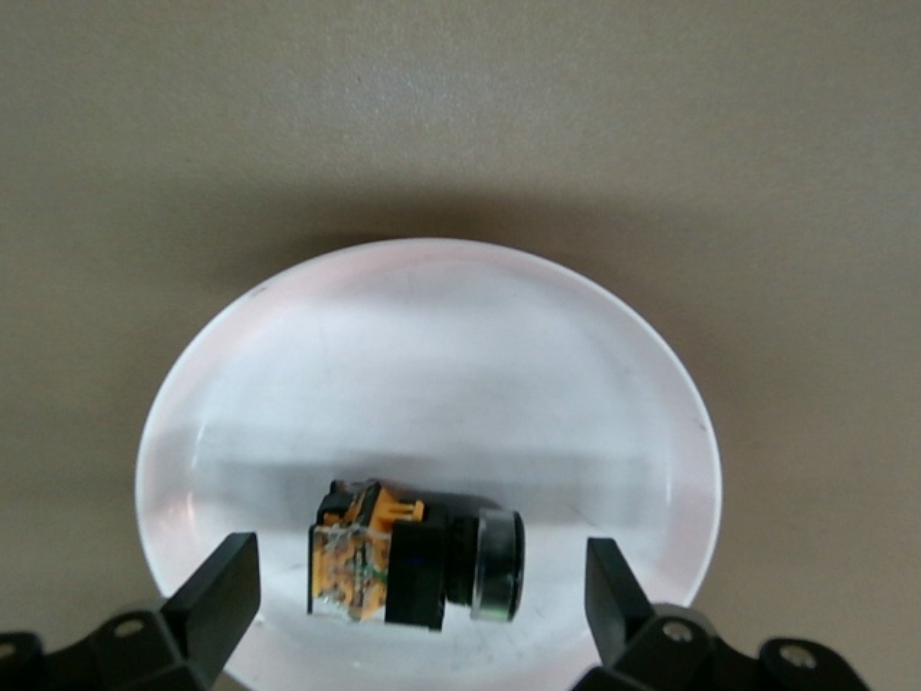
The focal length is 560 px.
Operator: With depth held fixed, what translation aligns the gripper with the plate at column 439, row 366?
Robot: Right: 0.3 centimeters and up: 5.2 centimeters.
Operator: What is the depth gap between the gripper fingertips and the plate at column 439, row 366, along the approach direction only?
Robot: 2.1 centimeters.
